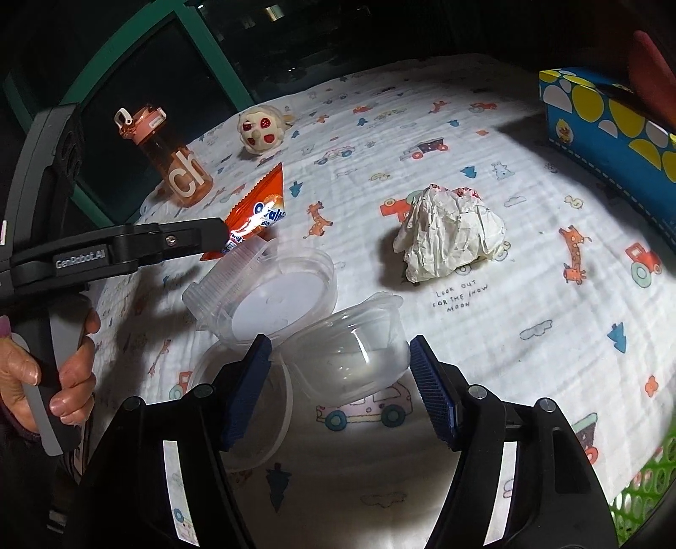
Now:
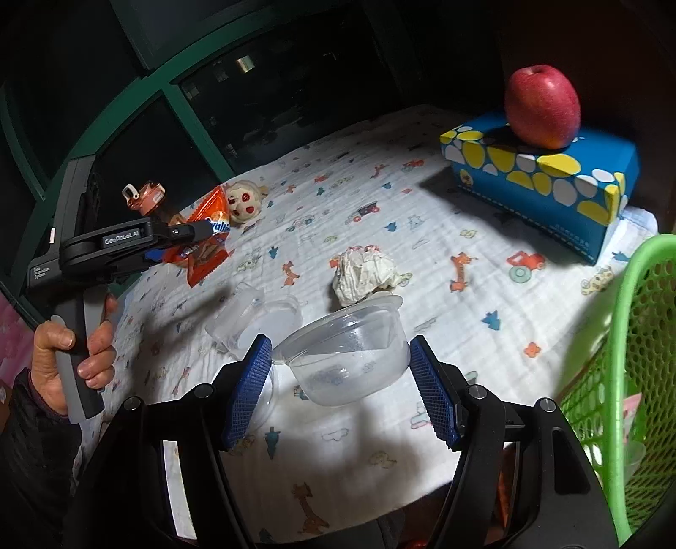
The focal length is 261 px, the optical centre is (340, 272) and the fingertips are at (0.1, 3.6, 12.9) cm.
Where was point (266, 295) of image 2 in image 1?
[281, 247]
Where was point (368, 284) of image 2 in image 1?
[466, 252]
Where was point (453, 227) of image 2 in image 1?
[554, 189]
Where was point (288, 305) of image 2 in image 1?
[314, 266]
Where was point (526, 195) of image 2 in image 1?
[644, 173]
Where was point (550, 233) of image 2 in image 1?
[660, 229]
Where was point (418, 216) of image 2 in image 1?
[505, 165]
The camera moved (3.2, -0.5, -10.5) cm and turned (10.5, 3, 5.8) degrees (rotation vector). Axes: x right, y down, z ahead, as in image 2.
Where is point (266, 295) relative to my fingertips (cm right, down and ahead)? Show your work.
Match in image 1: (281, 247)
Lens distortion: small
Corrected for the turn = (281, 247) rotated by (-10.5, -3, -5.8) degrees = (267, 302)
Shift in y = 302 - 295 = 7 px, too small to triangulate
Depth by eye ≈ 33.7 cm
Right of the camera ≈ -9.8 cm
Down from the camera ≈ 3.0 cm
Offset = (right, down, depth) - fingertips = (-9.8, 3.0, 33.7) - (0.1, 3.6, 12.9) = (-9.9, -0.6, 20.8) cm
Between the fingers? no
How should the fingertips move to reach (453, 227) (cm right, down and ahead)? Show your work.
Match in image 1: (554, 189)
Lens distortion: too large to triangulate
Depth by eye ≈ 27.9 cm
Right of the camera ≈ 13.1 cm
Down from the camera ≈ -5.2 cm
Offset = (right, down, depth) - fingertips = (13.1, -5.2, 27.9) - (0.1, 3.6, 12.9) = (13.0, -8.8, 15.0) cm
Between the fingers? no
